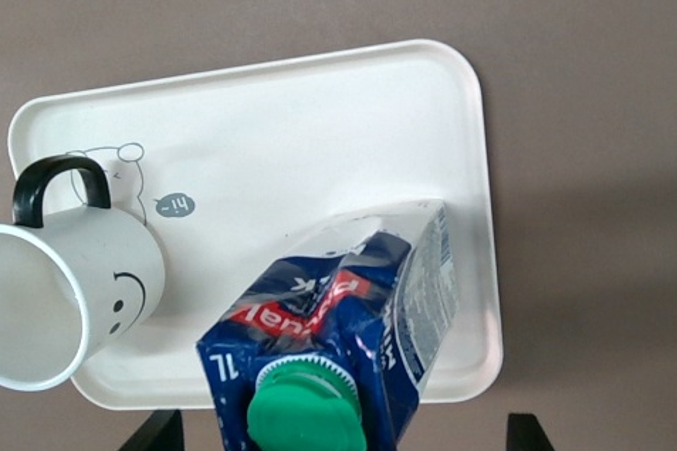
**Would the hand remain short of the tray at pixel [230, 160] following a 10 inches forward move along its axis? Write 1 for yes and 0 for no.**
0

**How far should the hand move laterally to line up with the round green cap at pixel [305, 409]? Give it in inches.**
left: 0.4

**Which direction, up or down in its own view, must the hand go to point right at the tray at pixel [230, 160]?**
up

**In the left-right direction, how far is the tray at pixel [230, 160] from the fingers? Give it in inches.**
left: 3.4

